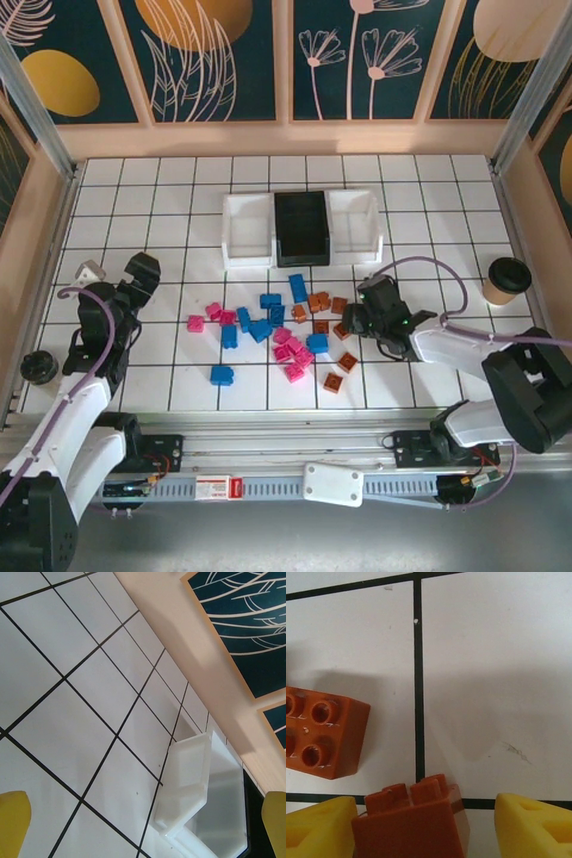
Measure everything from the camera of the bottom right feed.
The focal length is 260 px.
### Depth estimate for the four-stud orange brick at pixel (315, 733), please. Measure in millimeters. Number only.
98

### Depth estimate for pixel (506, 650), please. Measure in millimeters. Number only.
108

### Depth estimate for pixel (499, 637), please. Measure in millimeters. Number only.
109

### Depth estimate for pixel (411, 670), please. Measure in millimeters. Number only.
115

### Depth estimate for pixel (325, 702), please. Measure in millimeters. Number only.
94

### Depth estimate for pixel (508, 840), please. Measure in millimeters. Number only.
82

